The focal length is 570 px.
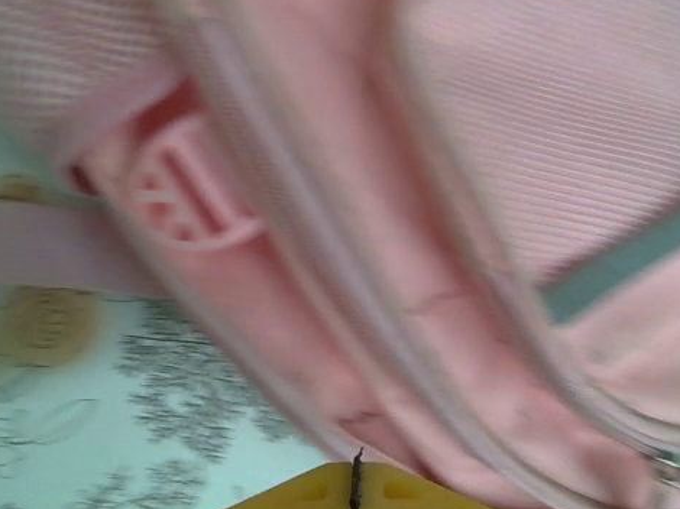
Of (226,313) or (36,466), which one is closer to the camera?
(226,313)

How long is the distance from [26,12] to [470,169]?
10.8cm

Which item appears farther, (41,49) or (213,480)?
(213,480)

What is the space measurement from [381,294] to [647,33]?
0.09 m

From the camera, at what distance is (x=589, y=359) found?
0.410 ft

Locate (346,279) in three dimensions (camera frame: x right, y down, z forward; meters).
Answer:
(0.001, 0.006, 0.128)

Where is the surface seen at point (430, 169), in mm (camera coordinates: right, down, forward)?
(21, -19, 130)

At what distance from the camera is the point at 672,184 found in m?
0.14

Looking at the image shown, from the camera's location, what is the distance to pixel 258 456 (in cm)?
18.6

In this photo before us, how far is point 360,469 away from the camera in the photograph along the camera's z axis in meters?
0.09

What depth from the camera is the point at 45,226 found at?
177mm

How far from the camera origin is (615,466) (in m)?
0.13

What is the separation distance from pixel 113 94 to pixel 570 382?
12.4 cm

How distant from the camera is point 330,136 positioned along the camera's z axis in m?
0.13

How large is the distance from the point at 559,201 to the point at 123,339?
136 mm

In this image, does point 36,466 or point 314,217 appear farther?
point 36,466

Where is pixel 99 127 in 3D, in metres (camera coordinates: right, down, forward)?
(-0.057, -0.030, 0.134)

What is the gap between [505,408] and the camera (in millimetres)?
140

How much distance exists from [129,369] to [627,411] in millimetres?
143

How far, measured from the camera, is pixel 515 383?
13.7cm
